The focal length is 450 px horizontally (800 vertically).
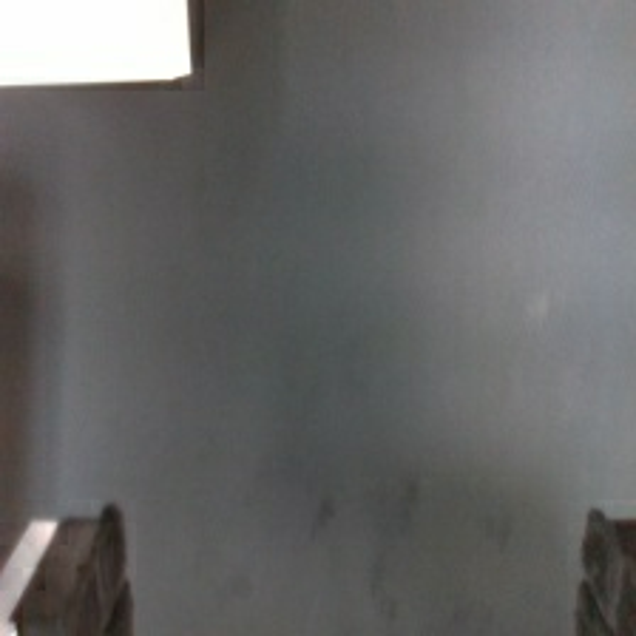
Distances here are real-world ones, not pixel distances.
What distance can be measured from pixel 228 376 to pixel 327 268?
0.160ft

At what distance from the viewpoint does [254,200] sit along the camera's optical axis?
17.7 cm

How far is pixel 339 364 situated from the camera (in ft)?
0.625

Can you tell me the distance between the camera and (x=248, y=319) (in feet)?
0.603

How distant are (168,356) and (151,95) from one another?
58mm

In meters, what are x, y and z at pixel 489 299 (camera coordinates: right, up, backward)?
(0.071, 0.003, -0.191)

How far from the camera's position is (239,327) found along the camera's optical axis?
18.4 centimetres

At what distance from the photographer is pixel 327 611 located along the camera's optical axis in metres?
0.211

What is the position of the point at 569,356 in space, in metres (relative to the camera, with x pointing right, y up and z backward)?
(0.108, -0.011, -0.198)

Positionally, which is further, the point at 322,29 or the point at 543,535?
the point at 543,535

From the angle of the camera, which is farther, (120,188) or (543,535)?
(543,535)

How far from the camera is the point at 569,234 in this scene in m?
0.189

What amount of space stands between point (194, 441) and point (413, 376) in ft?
0.311

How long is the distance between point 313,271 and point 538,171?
3.70 inches

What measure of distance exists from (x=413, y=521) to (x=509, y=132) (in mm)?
103

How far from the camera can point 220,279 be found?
181 millimetres

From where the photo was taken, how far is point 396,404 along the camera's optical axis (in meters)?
0.194

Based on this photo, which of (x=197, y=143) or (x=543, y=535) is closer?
(x=197, y=143)

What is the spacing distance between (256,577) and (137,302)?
8.7 cm

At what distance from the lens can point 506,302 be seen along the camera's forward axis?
0.192m

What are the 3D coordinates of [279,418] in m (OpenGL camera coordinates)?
(-0.018, -0.026, -0.193)
